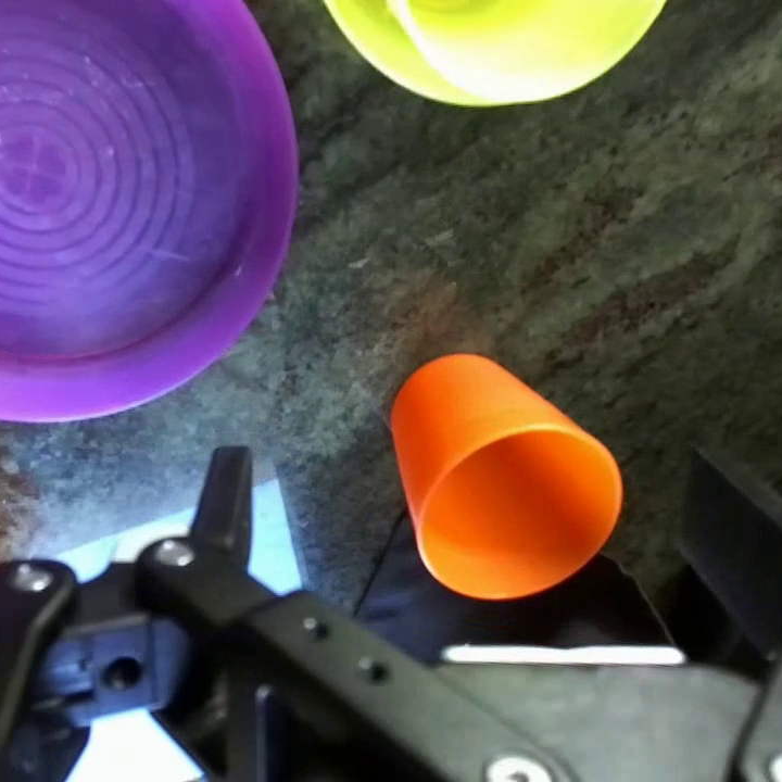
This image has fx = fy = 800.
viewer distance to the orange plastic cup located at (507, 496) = 33.7 cm
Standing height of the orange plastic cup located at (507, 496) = 8.4 cm
